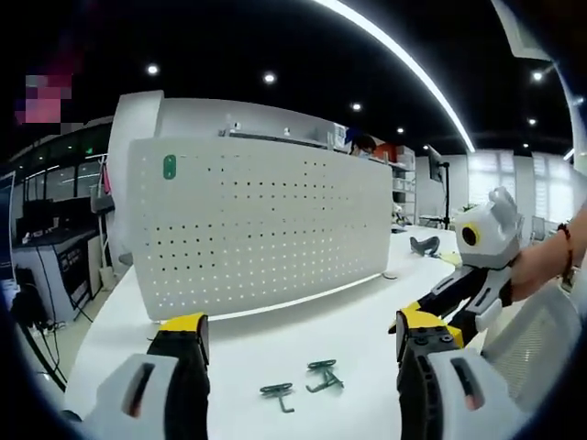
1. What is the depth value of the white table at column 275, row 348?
Somewhere near 11.4 inches.
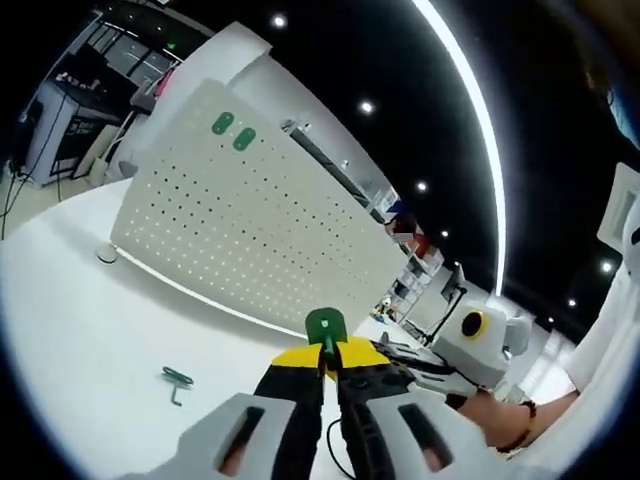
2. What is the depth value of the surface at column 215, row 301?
Somewhere near 15.8 inches.
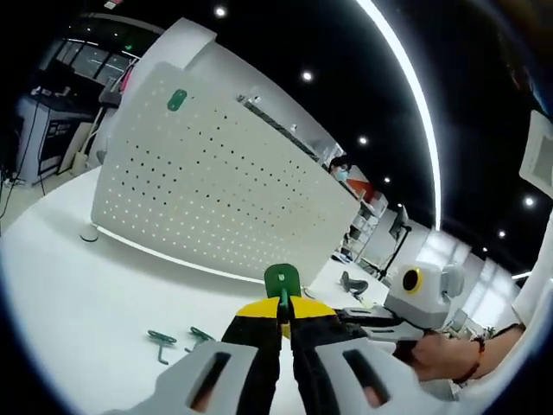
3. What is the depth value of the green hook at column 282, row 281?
Somewhere near 4.8 inches.
